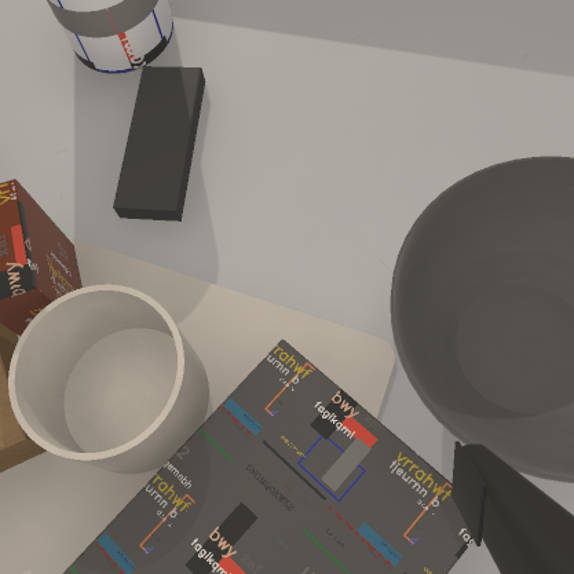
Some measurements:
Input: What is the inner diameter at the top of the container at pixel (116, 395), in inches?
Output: about 2.8in
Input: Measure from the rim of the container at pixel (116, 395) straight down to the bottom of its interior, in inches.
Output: about 2.1in
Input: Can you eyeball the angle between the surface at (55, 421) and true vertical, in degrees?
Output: about 0 deg
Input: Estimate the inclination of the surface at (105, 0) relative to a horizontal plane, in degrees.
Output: about 90 deg
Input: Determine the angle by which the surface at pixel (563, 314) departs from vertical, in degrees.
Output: about 90 deg
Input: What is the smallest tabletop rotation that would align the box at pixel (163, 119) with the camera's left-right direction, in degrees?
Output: about 84 deg
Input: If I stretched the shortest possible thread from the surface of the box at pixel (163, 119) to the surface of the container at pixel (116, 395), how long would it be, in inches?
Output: about 2.5in
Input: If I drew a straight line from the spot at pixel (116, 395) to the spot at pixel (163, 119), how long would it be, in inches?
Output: about 6.3in
